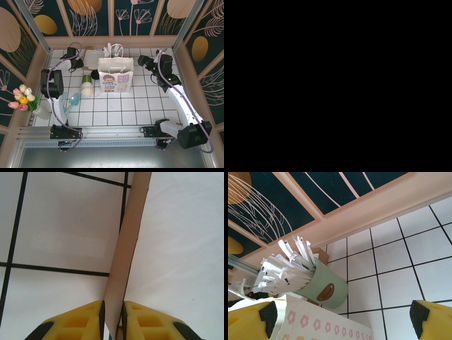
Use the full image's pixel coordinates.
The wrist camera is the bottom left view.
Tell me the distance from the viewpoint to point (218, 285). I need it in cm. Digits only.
16.9
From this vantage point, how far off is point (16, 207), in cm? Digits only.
12.7
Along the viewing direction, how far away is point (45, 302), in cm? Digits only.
12.6
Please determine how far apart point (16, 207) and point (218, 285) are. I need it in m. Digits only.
0.237
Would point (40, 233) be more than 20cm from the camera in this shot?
No
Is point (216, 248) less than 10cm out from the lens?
No
